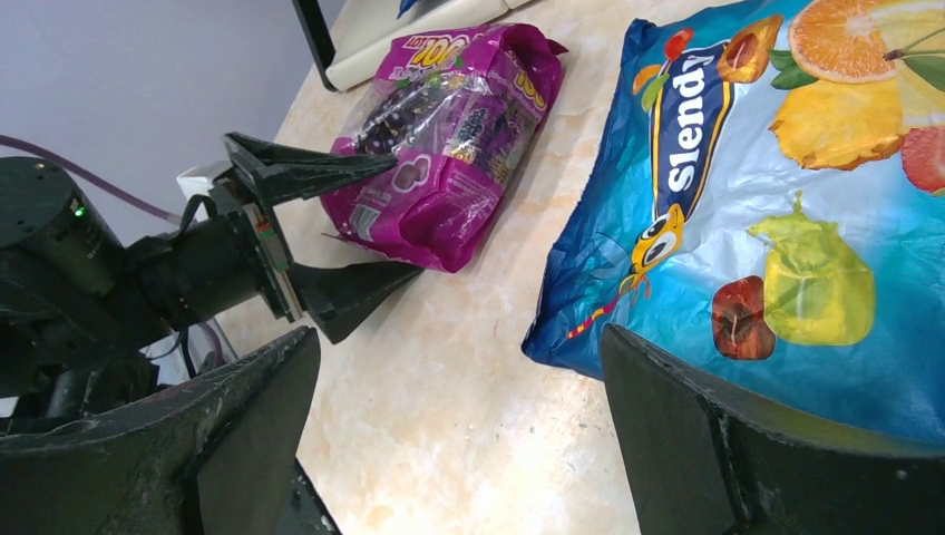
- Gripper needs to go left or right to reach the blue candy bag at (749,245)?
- Right
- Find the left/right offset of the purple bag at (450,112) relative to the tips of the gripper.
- Left 0.009m
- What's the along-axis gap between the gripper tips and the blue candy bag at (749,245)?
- 0.033m
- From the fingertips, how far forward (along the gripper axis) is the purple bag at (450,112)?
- 0.178m
